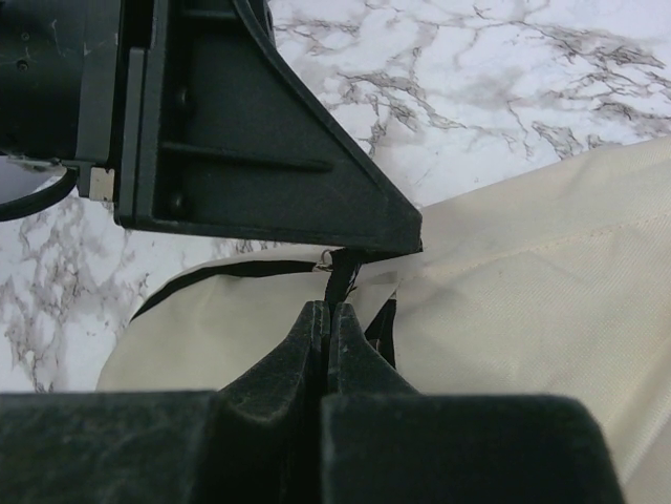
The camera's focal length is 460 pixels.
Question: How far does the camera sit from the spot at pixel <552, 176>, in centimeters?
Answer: The depth is 22.8 cm.

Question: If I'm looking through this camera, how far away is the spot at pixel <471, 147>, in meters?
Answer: Roughly 0.355 m.

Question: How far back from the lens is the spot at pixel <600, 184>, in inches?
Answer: About 8.4 in from the camera.

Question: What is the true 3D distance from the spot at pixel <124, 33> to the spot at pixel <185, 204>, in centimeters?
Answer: Around 5.0 cm, point to point.

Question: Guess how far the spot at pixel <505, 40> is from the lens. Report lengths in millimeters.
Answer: 400 mm from the camera.

